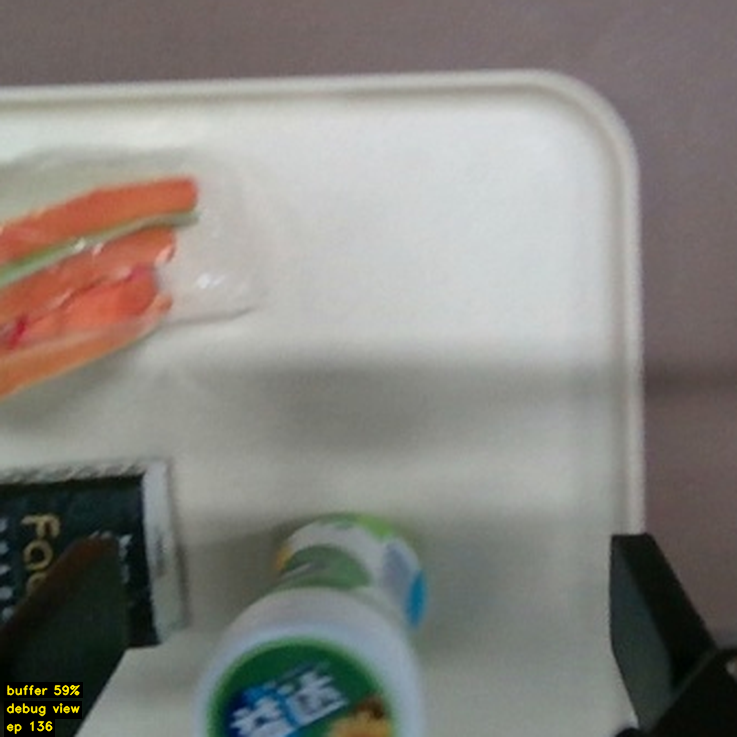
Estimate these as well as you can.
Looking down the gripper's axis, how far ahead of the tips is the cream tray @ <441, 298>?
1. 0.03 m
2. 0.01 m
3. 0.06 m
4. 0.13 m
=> 4
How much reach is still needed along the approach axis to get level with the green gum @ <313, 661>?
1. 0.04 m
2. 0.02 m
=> 1
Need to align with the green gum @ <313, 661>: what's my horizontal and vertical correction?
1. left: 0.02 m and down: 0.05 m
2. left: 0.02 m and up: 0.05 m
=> 1
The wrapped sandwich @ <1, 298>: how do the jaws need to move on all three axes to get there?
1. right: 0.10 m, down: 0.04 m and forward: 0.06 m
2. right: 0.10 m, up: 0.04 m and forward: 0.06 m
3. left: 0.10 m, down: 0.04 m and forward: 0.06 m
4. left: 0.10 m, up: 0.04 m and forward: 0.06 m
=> 4
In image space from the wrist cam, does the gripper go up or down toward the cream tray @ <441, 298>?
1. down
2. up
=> 2
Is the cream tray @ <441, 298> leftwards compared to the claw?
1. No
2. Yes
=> 1
